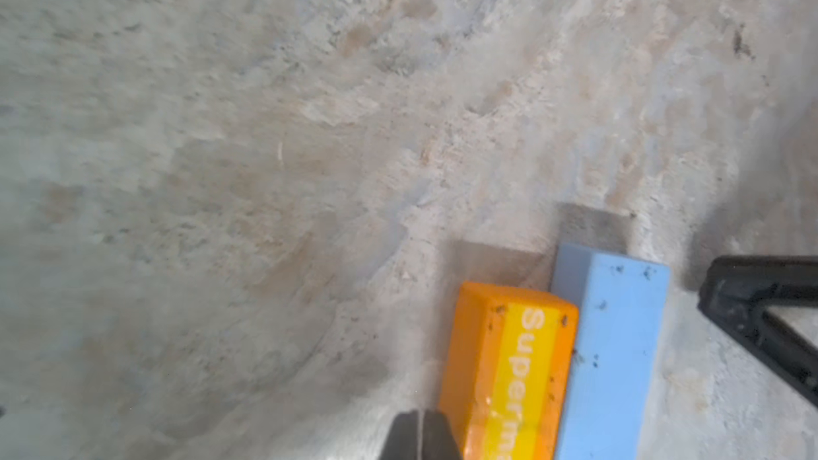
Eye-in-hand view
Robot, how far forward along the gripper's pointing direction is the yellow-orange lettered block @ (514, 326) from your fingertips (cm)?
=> about 2 cm
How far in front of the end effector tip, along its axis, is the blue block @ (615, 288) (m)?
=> about 0.03 m
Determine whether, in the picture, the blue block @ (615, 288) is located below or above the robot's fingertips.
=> above
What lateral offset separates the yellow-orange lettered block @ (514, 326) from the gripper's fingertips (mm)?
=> right by 23 mm
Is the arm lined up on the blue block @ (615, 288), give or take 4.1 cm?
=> nope
